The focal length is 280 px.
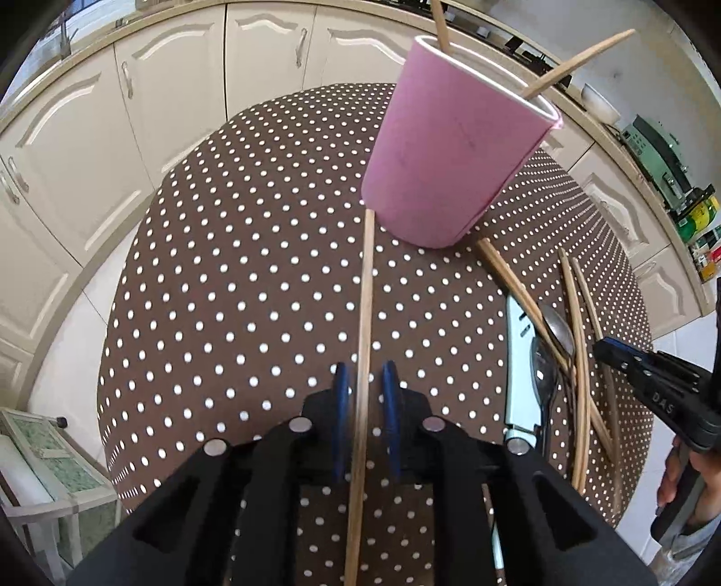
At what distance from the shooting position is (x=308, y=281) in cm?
14.1

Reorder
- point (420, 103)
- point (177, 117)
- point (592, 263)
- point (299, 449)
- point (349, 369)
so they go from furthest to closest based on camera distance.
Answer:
point (177, 117) → point (592, 263) → point (349, 369) → point (420, 103) → point (299, 449)

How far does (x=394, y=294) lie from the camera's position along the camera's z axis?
0.150 m

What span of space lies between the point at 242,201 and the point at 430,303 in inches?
5.02

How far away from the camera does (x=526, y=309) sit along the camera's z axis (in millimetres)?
161

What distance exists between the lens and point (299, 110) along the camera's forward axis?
20.2cm

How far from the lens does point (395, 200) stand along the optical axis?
0.146 meters

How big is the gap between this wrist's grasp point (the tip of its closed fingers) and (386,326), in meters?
0.028

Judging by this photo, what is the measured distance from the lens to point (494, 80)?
109mm

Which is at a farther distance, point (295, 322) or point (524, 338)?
point (524, 338)

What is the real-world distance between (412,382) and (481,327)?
0.057 metres

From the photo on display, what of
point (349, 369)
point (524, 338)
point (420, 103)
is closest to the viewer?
point (420, 103)

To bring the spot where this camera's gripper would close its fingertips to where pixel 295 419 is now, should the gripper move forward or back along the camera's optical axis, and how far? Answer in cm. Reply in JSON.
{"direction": "back", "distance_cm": 5.1}

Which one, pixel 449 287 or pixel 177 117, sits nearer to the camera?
pixel 449 287

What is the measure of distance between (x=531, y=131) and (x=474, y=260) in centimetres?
10.2

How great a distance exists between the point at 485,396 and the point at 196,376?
151mm

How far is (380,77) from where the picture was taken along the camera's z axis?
56.8cm

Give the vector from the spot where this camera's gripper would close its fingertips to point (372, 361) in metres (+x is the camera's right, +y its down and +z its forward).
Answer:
(0.005, -0.006, 0.002)

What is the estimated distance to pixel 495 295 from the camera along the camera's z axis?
16.8cm

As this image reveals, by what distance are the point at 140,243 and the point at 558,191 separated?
42.2cm

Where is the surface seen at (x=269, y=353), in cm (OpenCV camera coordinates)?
(-4.3, 2.4, 12.2)

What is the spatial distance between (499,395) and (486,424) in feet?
0.064

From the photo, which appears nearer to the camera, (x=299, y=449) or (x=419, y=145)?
(x=299, y=449)

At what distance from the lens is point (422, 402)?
0.094m

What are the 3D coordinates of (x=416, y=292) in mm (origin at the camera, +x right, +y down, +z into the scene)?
(30, -5, 154)

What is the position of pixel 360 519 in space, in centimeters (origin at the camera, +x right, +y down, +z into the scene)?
(-0.1, 10.0, 9.9)

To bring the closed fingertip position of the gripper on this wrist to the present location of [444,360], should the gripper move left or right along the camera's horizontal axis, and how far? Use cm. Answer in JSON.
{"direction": "right", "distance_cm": 4.4}
